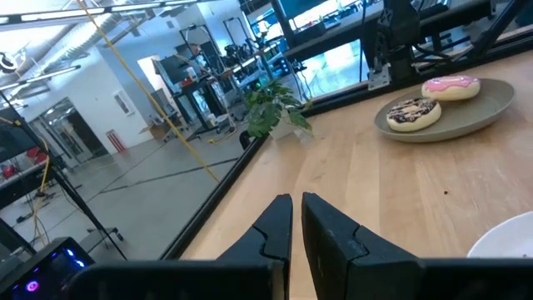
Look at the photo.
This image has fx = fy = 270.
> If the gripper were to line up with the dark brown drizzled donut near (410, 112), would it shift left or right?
Right
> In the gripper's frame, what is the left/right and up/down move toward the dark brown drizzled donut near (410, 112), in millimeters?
222 millimeters right, 33 millimeters down
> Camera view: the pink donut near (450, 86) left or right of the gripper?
Right
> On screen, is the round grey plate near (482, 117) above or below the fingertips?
Above
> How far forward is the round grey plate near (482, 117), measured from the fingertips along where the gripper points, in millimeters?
281 millimeters
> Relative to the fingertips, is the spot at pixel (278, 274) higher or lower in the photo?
Lower
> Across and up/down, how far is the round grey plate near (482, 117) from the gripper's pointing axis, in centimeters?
29.5 centimeters right, 2.7 centimeters down
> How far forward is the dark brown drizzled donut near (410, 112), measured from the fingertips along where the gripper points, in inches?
13.5 inches
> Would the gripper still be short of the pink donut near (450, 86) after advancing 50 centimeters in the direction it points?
No
